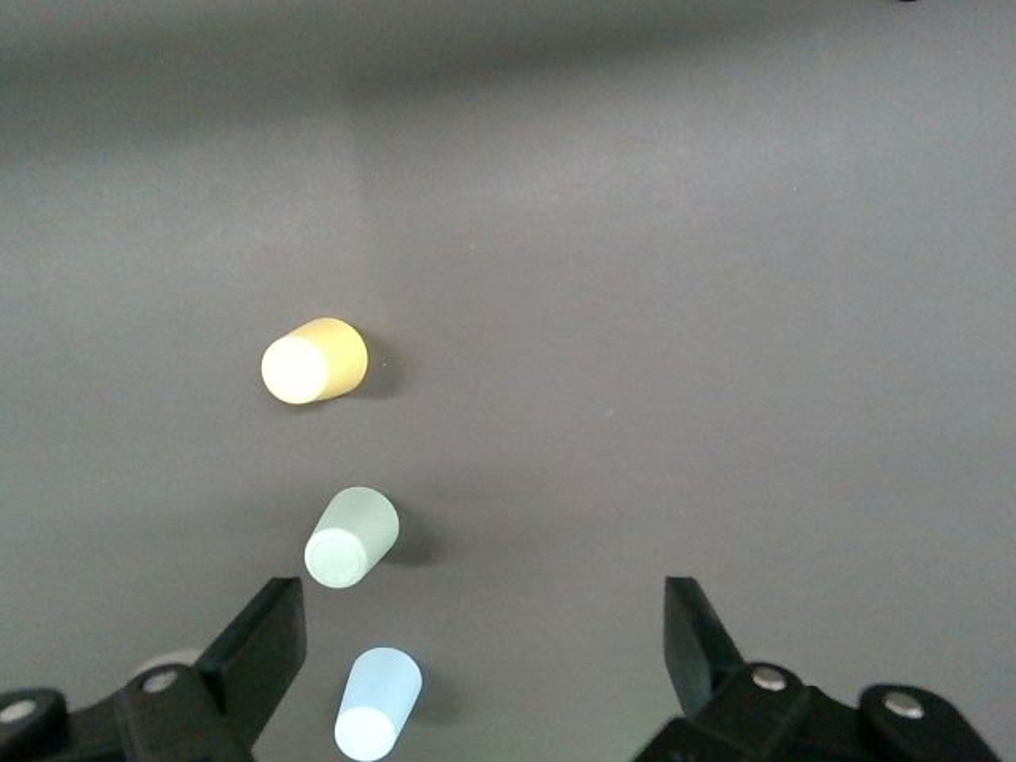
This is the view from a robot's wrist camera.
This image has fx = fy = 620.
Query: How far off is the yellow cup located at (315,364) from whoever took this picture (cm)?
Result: 50.8
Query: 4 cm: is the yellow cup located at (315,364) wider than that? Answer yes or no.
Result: Yes.
